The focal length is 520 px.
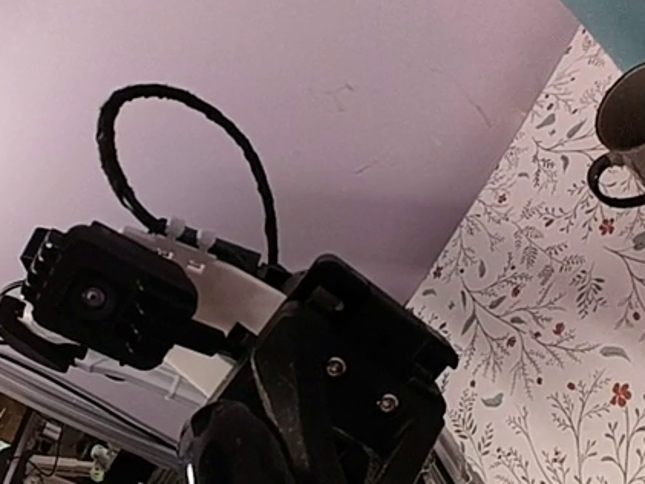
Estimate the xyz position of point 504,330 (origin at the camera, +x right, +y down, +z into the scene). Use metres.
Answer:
(0.180, 0.084, 0.489)

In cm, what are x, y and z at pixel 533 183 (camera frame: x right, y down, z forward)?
(24.1, -7.0, 56.4)

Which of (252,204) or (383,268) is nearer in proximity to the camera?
(252,204)

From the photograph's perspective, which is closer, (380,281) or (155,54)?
(155,54)

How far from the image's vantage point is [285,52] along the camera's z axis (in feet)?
2.082

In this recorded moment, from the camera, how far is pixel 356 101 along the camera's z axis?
67.0 cm

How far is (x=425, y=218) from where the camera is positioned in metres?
0.733

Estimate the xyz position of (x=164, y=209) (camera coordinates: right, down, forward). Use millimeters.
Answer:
(-204, -45, 659)

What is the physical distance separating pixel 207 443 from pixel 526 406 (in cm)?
38.6

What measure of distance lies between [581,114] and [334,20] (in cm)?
32.3

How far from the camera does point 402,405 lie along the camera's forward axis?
16.0 cm

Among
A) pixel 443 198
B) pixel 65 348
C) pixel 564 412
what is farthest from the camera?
pixel 443 198

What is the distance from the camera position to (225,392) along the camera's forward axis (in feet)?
0.555

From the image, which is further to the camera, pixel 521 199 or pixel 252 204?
pixel 252 204

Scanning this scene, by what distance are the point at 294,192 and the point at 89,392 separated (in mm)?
422

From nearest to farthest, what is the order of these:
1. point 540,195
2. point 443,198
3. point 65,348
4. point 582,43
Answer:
point 65,348
point 540,195
point 582,43
point 443,198

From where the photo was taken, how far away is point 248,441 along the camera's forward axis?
98mm

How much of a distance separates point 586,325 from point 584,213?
122 millimetres

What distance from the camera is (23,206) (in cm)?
61.6

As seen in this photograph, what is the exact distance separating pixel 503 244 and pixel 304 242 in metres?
0.271

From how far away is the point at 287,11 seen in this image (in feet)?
2.032

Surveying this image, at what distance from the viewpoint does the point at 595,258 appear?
0.428m

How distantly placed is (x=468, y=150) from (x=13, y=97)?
620 mm
